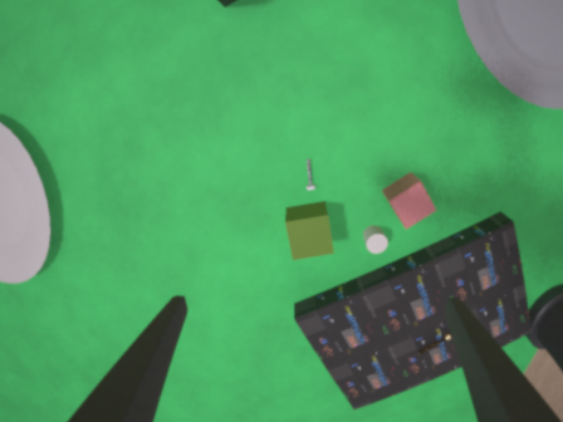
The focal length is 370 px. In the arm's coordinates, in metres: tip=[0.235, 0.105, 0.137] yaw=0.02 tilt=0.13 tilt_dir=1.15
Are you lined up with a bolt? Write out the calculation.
Bolt: pixel (309, 176)
Going straight down, the gripper lands at: (303, 157)
Error right in the picture ≈ 0.005 m
Error up in the picture ≈ -0.016 m
Picture right, in the arm's axes = (cos(yaw), sin(yaw)) = (cos(0.02), sin(0.02)) = (1.000, 0.020)
Picture up, in the arm's axes = (-sin(yaw), cos(yaw)) = (-0.020, 1.000)
Move = error right · picture right + error up · picture up = 0.005 · (1.000, 0.020) + (-0.016) · (-0.020, 1.000) = (0.005, -0.016) m
New position = tip + move = (0.235, 0.105) + (0.005, -0.016) = (0.240, 0.089) m
Distance to move = √(0.005² + (-0.016)²) = 0.017 m
Lined up (within 0.02 m)? 0.017 < 0.02, so yes
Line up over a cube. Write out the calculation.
Cube: pixel (308, 230)
Going straight down, the gripper lands at: (303, 157)
Error right in the picture ≈ 0.003 m
Error up in the picture ≈ -0.052 m
Picture right, in the arm's axes = (cos(yaw), sin(yaw)) = (cos(0.02), sin(0.02)) = (1.000, 0.020)
Picture up, in the arm's axes = (-sin(yaw), cos(yaw)) = (-0.020, 1.000)
Move = error right · picture right + error up · picture up = 0.003 · (1.000, 0.020) + (-0.052) · (-0.020, 1.000) = (0.004, -0.052) m
New position = tip + move = (0.235, 0.105) + (0.004, -0.052) = (0.239, 0.053) m
Distance to move = √(0.004² + (-0.052)²) = 0.052 m
Lined up to begin with (within 0.02 m)? 0.052 ≥ 0.02, so no
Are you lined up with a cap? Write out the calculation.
Cap: pixel (375, 239)
Going straight down, the gripper lands at: (303, 157)
Error right in the picture ≈ 0.061 m
Error up in the picture ≈ -0.068 m
Picture right, in the arm's axes = (cos(yaw), sin(yaw)) = (cos(0.02), sin(0.02)) = (1.000, 0.020)
Picture up, in the arm's axes = (-sin(yaw), cos(yaw)) = (-0.020, 1.000)
Move = error right · picture right + error up · picture up = 0.061 · (1.000, 0.020) + (-0.068) · (-0.020, 1.000) = (0.062, -0.067) m
New position = tip + move = (0.235, 0.105) + (0.062, -0.067) = (0.297, 0.038) m
Distance to move = √(0.062² + (-0.067)²) = 0.091 m
Lined up (within 0.02 m)? 0.091 ≥ 0.02, so no
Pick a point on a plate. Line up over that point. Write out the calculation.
Plate: pixel (539, 8)
Going straight down, the gripper lands at: (303, 157)
Error right in the picture ≈ 0.216 m
Error up in the picture ≈ 0.152 m
Picture right, in the arm's axes = (cos(yaw), sin(yaw)) = (cos(0.02), sin(0.02)) = (1.000, 0.020)
Picture up, in the arm's axes = (-sin(yaw), cos(yaw)) = (-0.020, 1.000)
Move = error right · picture right + error up · picture up = 0.216 · (1.000, 0.020) + 0.152 · (-0.020, 1.000) = (0.213, 0.156) m
New position = tip + move = (0.235, 0.105) + (0.213, 0.156) = (0.448, 0.261) m
Distance to move = √(0.213² + 0.156²) = 0.264 m
Lined up to begin with (within 0.02 m)? 0.264 ≥ 0.02, so no
